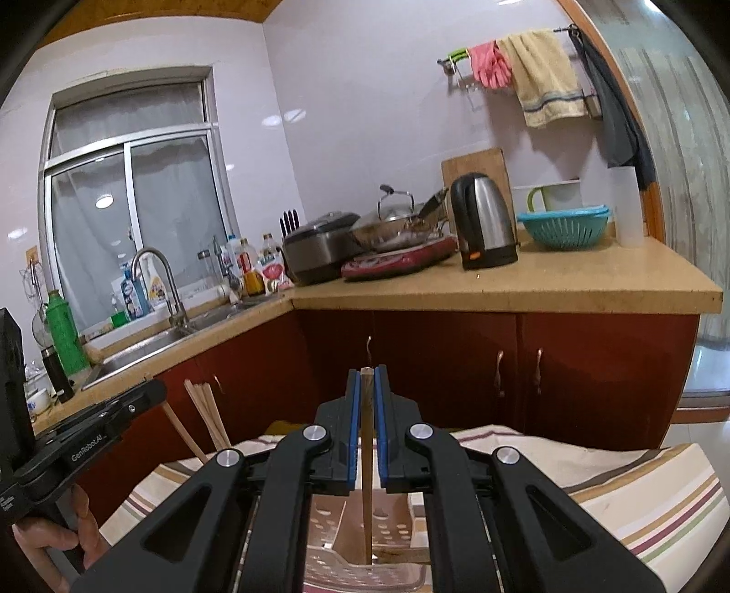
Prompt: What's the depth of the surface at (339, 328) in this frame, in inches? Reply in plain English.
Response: The z-distance from the camera to the surface at (339, 328) is 32.4 in.

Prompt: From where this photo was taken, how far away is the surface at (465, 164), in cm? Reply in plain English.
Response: In camera coordinates, the surface at (465, 164) has a depth of 90.1 cm.

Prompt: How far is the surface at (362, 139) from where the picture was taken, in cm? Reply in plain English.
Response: The surface at (362, 139) has a depth from the camera of 118.2 cm.

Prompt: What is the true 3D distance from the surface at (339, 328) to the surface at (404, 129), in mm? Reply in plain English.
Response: The straight-line distance between the surface at (339, 328) and the surface at (404, 129) is 890 mm.

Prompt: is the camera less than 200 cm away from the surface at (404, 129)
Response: Yep.

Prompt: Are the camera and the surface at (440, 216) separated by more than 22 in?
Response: Yep.

